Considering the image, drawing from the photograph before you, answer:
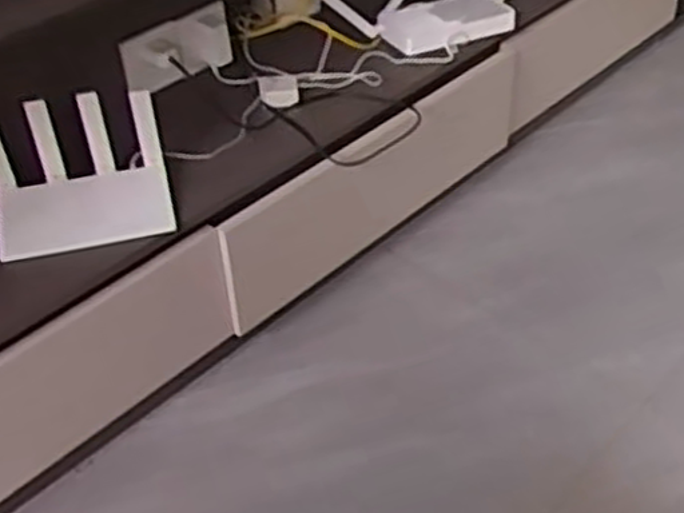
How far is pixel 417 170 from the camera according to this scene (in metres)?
1.45

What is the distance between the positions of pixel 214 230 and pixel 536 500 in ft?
1.77

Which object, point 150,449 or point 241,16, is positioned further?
point 241,16

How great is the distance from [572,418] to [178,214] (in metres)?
0.60

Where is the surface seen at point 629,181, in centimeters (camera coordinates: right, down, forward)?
(55.0, -14.4, 174.4)

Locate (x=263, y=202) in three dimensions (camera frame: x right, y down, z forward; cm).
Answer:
(-10.5, -7.3, 126.9)

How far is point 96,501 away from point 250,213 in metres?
0.42

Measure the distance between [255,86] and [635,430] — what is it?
2.402ft

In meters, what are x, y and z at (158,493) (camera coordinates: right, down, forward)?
(-0.235, 0.305, 1.210)

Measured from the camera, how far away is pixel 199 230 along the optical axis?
1212mm

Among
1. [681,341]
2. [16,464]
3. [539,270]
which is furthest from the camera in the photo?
[539,270]

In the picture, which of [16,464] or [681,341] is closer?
[16,464]

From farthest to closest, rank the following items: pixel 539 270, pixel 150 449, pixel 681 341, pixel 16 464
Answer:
pixel 539 270 > pixel 681 341 > pixel 150 449 > pixel 16 464

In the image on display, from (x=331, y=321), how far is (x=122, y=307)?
395 millimetres

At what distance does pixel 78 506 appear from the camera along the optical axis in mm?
1213

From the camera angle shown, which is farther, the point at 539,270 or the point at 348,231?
the point at 539,270

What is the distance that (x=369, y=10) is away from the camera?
155.9 cm

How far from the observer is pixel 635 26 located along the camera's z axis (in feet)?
6.14

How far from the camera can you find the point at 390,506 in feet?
3.82

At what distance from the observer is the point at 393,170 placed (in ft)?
4.59

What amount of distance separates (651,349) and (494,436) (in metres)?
0.31

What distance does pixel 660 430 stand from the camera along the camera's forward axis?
1252mm

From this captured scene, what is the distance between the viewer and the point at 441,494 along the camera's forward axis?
3.847 feet
